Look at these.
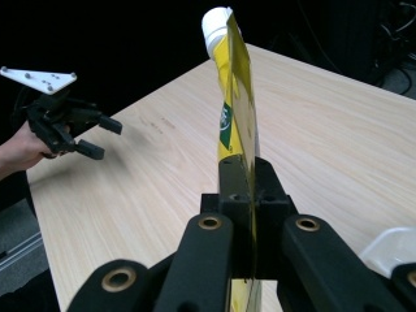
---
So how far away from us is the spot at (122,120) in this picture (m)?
0.630
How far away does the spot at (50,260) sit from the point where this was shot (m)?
0.419
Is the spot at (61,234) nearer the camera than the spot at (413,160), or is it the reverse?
spot at (413,160)
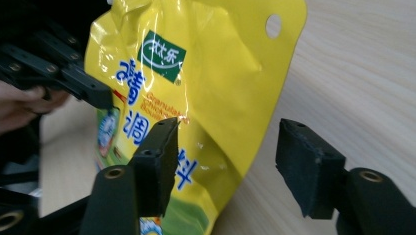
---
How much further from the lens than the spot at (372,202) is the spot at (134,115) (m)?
0.109
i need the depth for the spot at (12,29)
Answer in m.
0.179
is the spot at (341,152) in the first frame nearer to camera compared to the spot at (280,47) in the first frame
Yes
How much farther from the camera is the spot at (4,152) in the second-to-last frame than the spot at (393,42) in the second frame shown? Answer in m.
0.275
